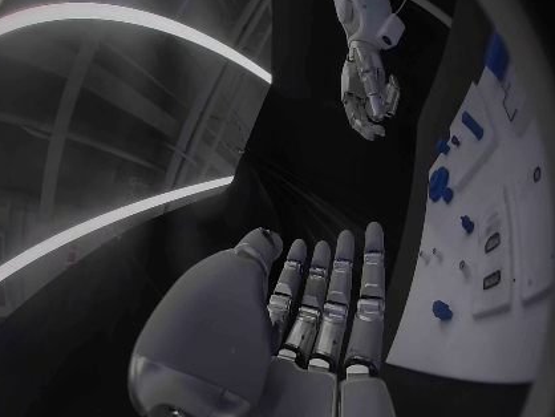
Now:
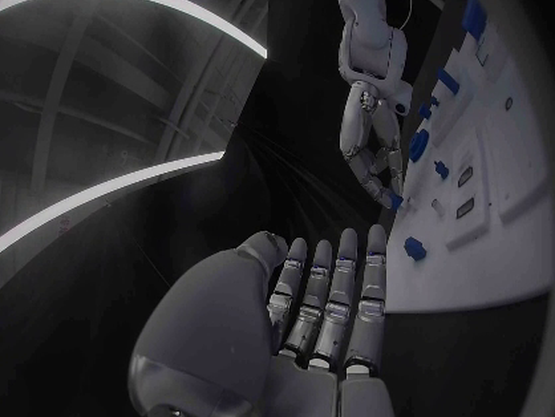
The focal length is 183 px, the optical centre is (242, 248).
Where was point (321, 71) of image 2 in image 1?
[327, 93]
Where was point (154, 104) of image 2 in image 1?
[161, 131]
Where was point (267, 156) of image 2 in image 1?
[276, 182]
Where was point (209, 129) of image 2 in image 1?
[216, 155]
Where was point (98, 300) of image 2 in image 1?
[109, 337]
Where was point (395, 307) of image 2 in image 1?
[419, 366]
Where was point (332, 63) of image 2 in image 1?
[337, 84]
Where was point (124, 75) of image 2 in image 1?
[131, 102]
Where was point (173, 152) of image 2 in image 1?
[181, 177]
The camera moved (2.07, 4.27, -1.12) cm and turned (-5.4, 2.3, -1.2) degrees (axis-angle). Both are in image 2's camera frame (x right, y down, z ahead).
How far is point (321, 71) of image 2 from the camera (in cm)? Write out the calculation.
In image 1: (327, 93)
Lens distortion: too large to triangulate
Depth: about 103.1 cm
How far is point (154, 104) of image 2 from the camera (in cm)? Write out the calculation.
In image 1: (161, 131)
Lens distortion: too large to triangulate
Depth: about 176.5 cm
